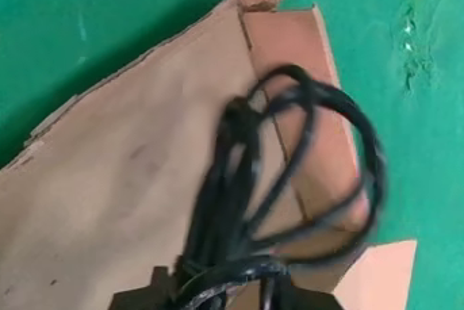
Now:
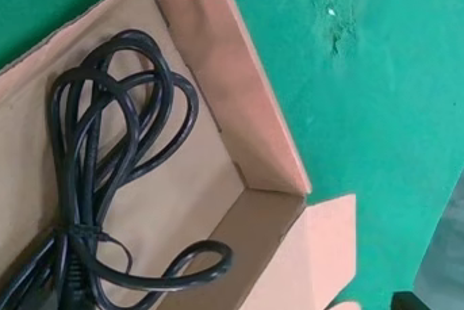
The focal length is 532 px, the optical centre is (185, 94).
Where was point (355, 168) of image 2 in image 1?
[413, 210]
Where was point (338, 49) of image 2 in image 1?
[411, 85]
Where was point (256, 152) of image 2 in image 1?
[323, 186]
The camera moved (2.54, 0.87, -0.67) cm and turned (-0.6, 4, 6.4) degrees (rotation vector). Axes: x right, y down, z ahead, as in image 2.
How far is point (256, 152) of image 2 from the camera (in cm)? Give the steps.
Same point in image 1: (323, 186)
Lens distortion: small
Corrected for the turn = (323, 186) rotated by (0.6, -4, -6.4) degrees = (293, 165)
Shift in x = 293 − 256 = 37 px
Pixels from centre = 293 − 185 = 108 px
Depth = (focal length × move right − pixels from centre × move ahead) / shift = (532 × 2.54 − 108 × (-0.67)) / 37 = (1351.28 − (-72.36)) / 37 = 1423.64 / 37 = 38.5 cm
